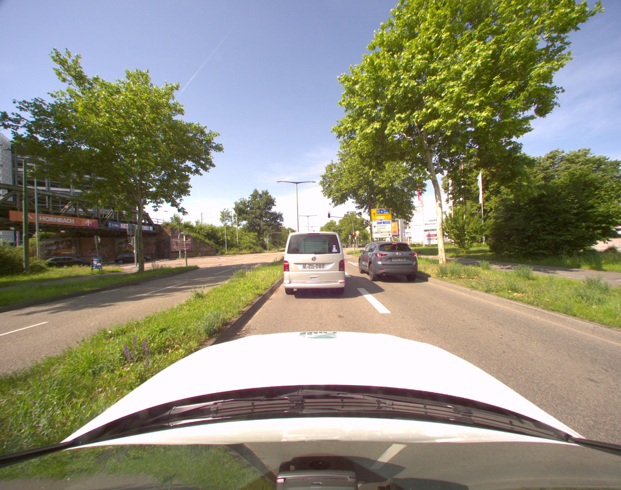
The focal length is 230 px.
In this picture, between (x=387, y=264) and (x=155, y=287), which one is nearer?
(x=387, y=264)

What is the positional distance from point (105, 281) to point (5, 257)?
1003 cm

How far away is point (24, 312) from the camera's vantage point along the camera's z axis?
6.90 metres

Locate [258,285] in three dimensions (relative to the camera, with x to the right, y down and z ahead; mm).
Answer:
(-1772, 1303, 7321)

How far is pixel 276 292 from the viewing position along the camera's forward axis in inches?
290

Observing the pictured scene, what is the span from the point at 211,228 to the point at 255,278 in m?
50.3

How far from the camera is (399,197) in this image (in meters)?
22.2

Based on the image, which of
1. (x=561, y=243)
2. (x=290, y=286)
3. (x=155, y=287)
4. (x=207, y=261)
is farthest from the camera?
(x=207, y=261)

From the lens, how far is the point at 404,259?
8913mm

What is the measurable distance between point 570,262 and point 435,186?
7.69 metres

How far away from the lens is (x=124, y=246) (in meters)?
41.1

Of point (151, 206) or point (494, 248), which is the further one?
point (151, 206)

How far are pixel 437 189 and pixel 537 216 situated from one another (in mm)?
6725

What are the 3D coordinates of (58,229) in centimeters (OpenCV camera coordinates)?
(-3651, -198, 3309)

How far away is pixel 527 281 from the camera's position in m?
7.37

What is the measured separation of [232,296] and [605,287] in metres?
10.3

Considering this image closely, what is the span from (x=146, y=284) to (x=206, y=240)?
4172 centimetres

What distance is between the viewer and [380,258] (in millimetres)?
8974

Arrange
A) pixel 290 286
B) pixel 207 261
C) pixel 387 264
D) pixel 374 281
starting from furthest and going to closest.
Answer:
pixel 207 261 → pixel 374 281 → pixel 387 264 → pixel 290 286

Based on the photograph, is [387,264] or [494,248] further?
[494,248]

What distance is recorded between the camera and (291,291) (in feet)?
23.3

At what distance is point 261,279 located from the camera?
28.0ft

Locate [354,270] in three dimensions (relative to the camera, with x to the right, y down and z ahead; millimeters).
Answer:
(2334, 1593, 13700)
